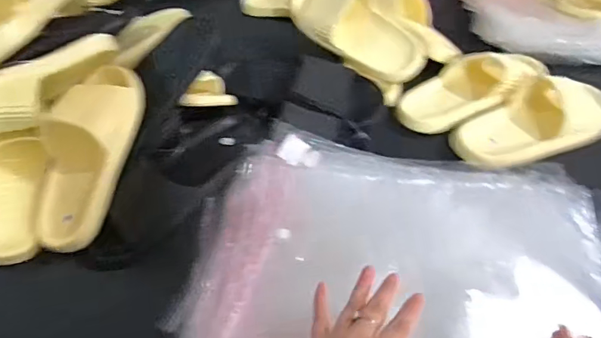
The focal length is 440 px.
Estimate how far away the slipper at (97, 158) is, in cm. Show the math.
Edges: (113, 65), (44, 249)
Real size across the line of sight ≈ 24.7 cm
Apparent size = √((113 - 44)² + (249 - 65)²) = 197 px
Depth = focal length × real size / apparent size = 440 × 24.7 / 197 = 55.2 cm
